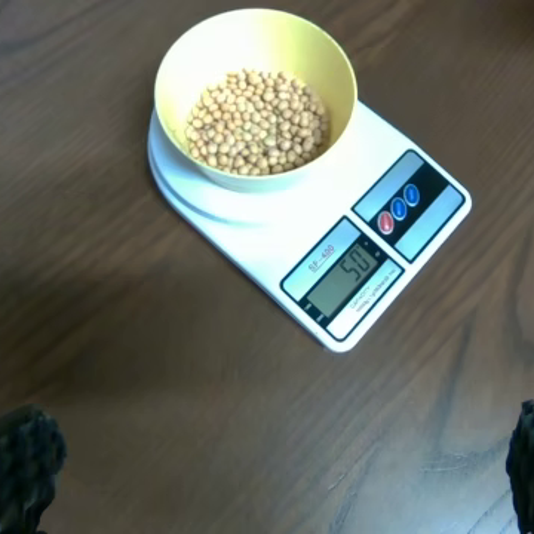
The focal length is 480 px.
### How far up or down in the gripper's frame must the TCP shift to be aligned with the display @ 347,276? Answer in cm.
Down: 7.2 cm

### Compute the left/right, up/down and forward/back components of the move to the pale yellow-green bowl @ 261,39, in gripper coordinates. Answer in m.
Left: 0.018 m, then up: 0.068 m, then forward: 0.278 m

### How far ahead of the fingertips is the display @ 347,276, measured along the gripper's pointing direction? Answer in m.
0.209 m

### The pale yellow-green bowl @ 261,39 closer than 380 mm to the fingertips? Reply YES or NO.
YES

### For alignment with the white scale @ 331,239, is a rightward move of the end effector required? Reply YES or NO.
YES

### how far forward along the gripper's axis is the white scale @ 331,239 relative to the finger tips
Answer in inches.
8.8 in

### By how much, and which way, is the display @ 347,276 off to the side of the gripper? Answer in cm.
Right: 3.8 cm

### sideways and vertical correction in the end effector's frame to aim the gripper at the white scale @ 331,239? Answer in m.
Right: 0.028 m, then down: 0.052 m

